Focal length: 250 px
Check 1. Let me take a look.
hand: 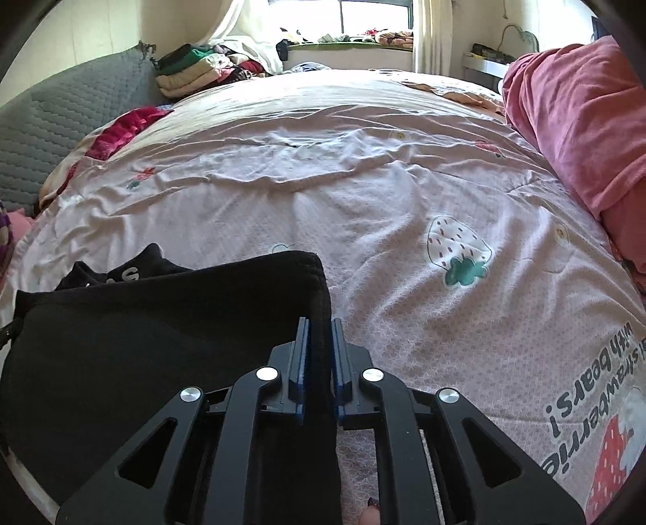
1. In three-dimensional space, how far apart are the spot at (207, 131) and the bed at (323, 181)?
~33 centimetres
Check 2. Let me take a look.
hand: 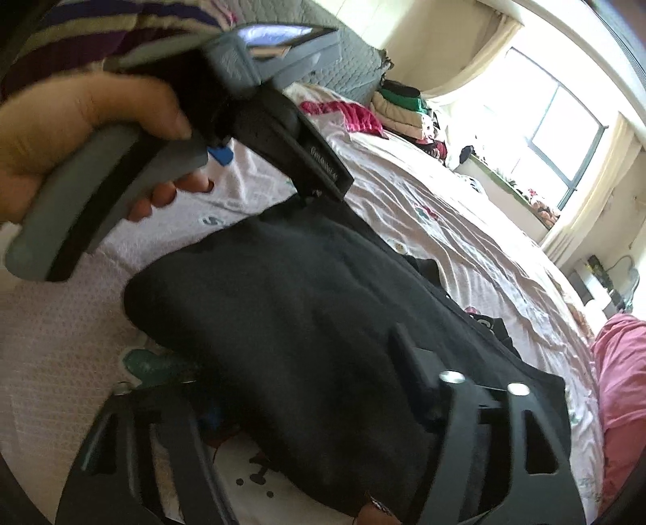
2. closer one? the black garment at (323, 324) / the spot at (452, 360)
The black garment at (323, 324)
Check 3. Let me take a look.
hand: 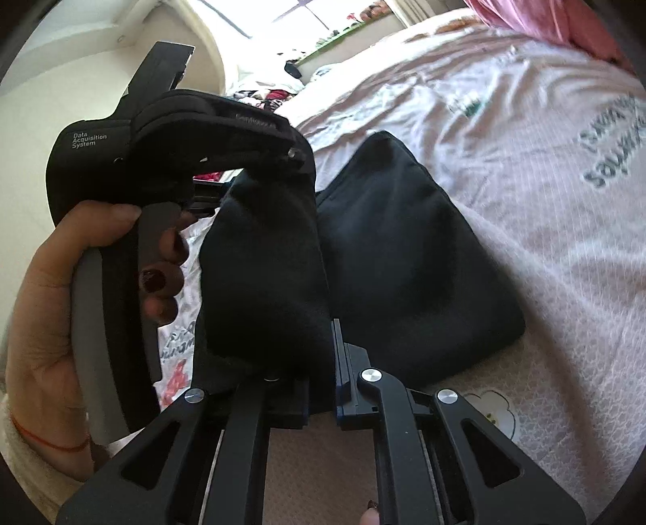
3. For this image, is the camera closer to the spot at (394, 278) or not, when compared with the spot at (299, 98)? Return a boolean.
True
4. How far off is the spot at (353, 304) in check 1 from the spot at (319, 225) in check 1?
~8 centimetres
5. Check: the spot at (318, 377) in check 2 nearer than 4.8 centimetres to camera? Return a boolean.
False
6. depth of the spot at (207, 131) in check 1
~40 centimetres
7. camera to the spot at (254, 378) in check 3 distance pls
~8 centimetres
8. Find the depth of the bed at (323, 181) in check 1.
~24 centimetres
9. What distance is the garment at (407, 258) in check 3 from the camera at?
~13 centimetres
